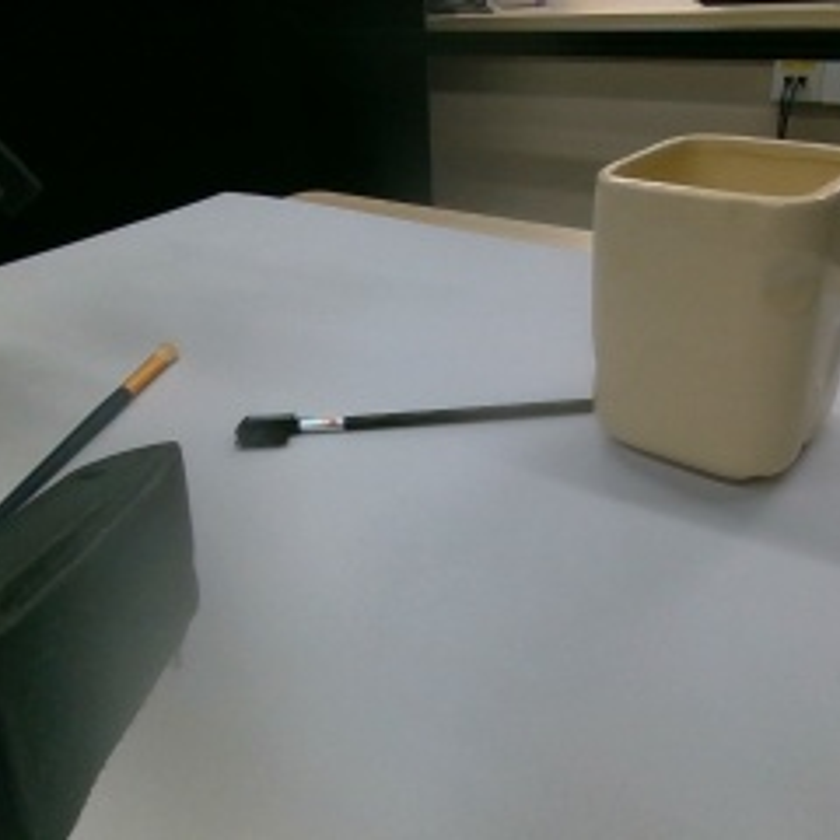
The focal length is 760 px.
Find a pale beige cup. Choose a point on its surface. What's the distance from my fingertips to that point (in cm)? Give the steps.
Where the fingertips would meet: pixel (549, 462), depth ≈ 11.2 cm
Pale beige cup: pixel (729, 215), depth ≈ 23.7 cm
Ahead = object depth - fingertip depth = 23.7 - 11.2 = 12.5 cm
Right of the fingertips ≈ 6.6 cm
Down from the fingertips ≈ -7.0 cm
Distance = √(ahead² + right² + down²) = √(12.5² + 6.6² + (-7.0)²) = 15.8 cm
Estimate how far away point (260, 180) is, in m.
1.221
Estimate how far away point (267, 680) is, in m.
0.225
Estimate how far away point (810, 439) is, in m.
0.314
